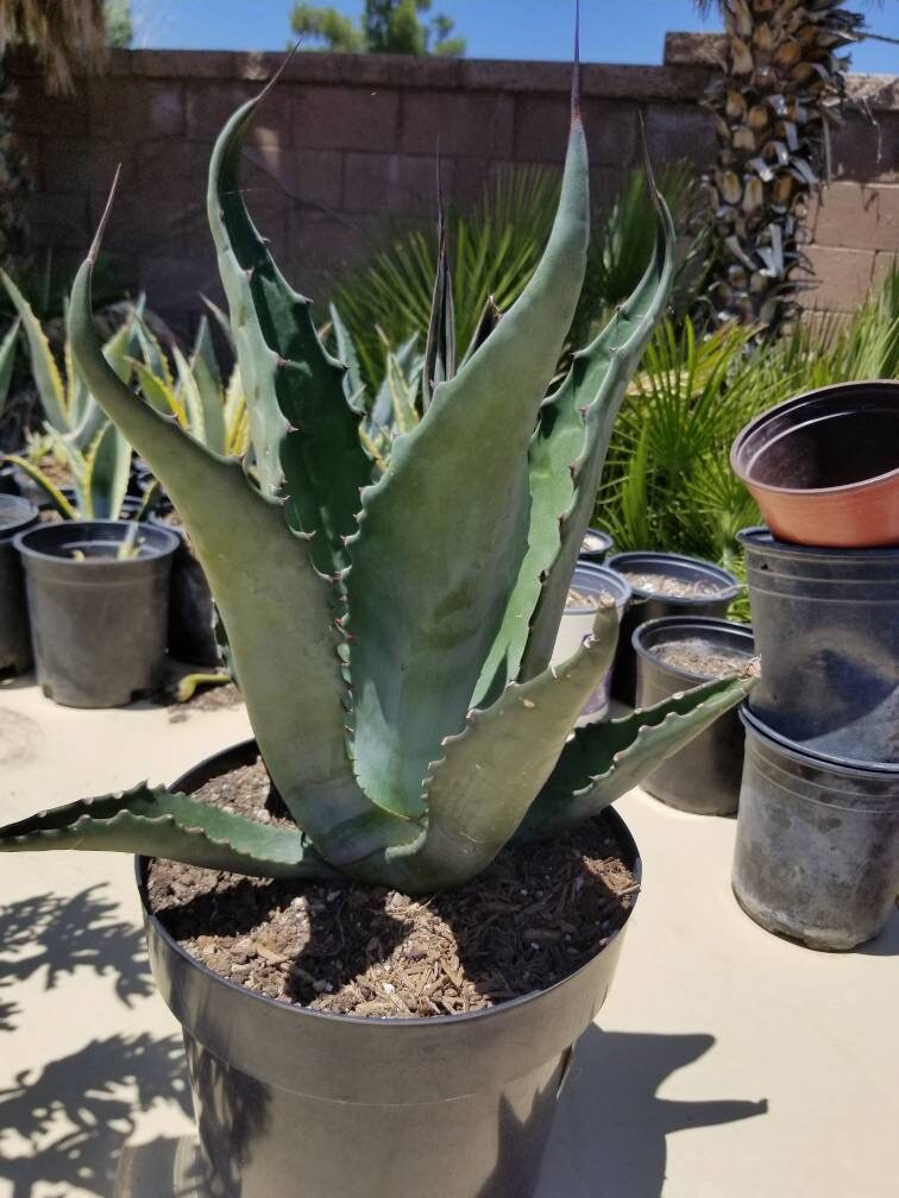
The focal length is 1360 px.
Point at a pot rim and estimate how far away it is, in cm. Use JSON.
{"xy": [360, 1020], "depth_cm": 67.3}
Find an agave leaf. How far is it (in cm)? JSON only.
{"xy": [447, 538], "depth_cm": 70.4}
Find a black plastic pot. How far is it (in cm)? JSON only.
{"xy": [718, 743], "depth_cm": 126.9}
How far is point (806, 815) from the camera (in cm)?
107.7
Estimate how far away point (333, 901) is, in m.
0.755
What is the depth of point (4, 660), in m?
1.480
